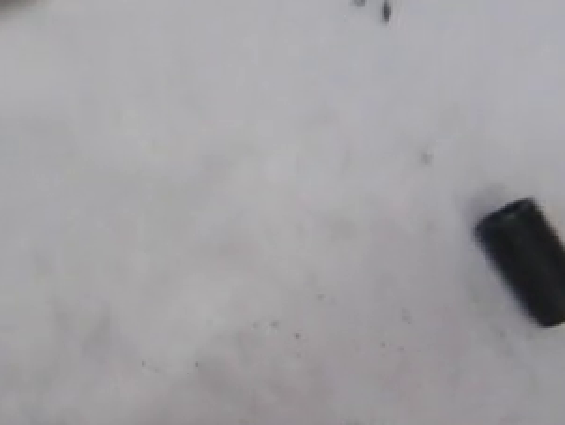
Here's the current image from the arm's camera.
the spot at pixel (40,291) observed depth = 219 mm
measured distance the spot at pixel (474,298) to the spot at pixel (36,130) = 135 mm
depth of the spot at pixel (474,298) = 276 mm
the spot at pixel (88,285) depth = 225 mm
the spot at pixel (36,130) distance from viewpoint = 228 mm
